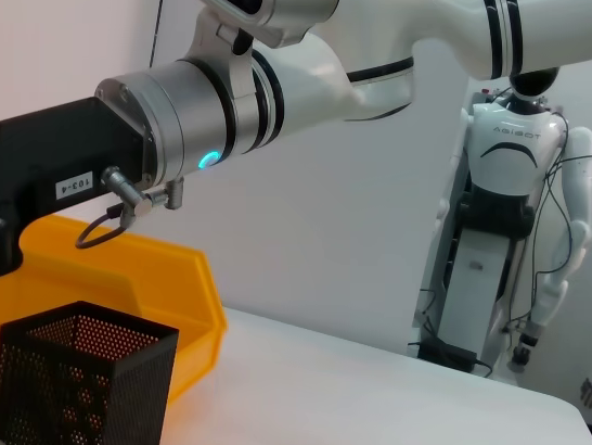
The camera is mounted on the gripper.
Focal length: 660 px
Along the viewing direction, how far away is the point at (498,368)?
251.0 cm.
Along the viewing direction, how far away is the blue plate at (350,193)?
I can't answer that: there isn't a blue plate in the photo.
